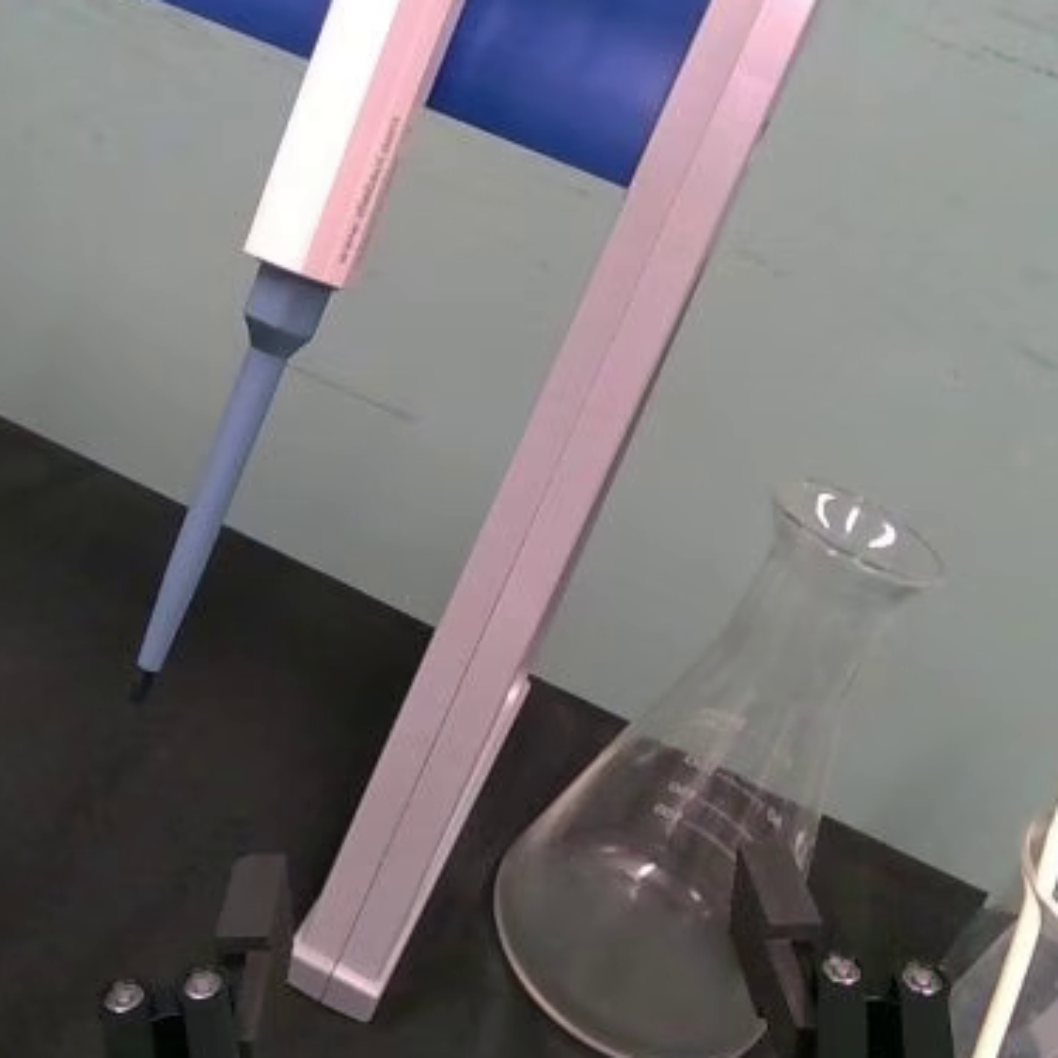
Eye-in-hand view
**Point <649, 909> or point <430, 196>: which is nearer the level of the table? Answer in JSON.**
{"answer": "point <649, 909>"}

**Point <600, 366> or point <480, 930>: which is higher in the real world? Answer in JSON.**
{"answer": "point <600, 366>"}

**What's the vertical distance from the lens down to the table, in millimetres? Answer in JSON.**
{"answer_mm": 236}

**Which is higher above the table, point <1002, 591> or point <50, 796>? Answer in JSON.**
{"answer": "point <1002, 591>"}

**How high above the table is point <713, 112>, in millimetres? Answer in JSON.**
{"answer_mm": 226}

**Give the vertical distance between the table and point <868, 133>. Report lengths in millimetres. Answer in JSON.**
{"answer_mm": 228}

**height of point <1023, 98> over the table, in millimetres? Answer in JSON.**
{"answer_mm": 269}

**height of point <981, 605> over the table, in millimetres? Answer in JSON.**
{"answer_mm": 19}

